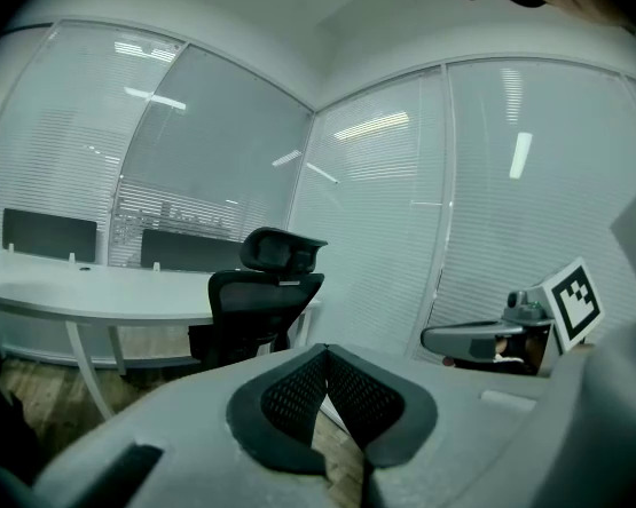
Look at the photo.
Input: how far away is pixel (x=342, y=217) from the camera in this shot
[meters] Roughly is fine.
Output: 1.08
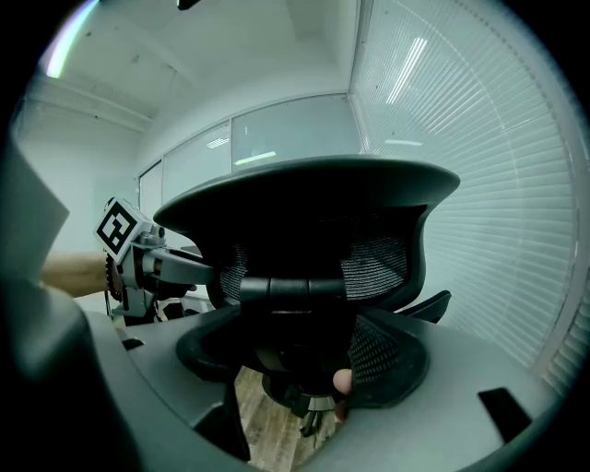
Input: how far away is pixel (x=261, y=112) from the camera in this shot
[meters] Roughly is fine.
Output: 1.18
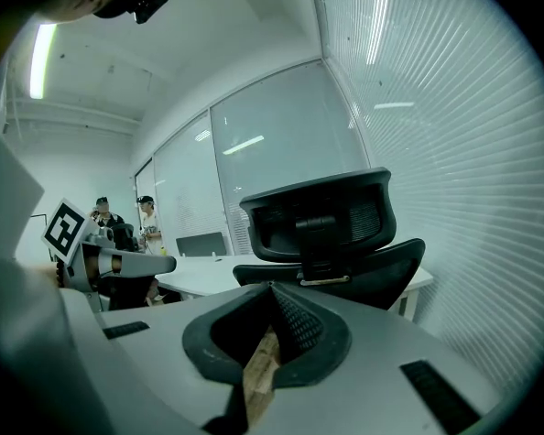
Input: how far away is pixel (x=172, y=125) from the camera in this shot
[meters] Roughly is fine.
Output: 1.49
